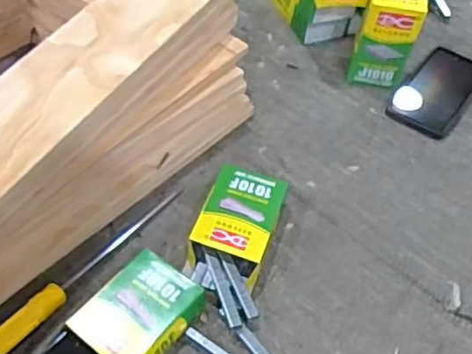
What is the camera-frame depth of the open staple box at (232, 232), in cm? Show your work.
Opposite edges: (233, 164), (191, 272)
Physical span across the line of sight ≈ 12.0 cm
Span in pixels = √((233 - 191)² + (272 - 164)²) = 116 px
Focal length ≈ 620 px
Depth = focal length · physical span / span in pixels = 620 · 12.0 / 116 = 64.1 cm
